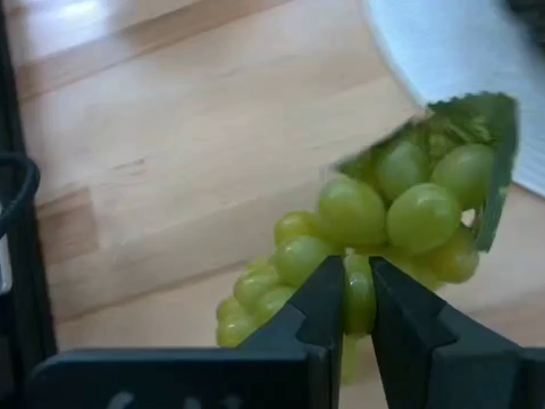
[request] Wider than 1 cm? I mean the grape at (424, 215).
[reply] Yes
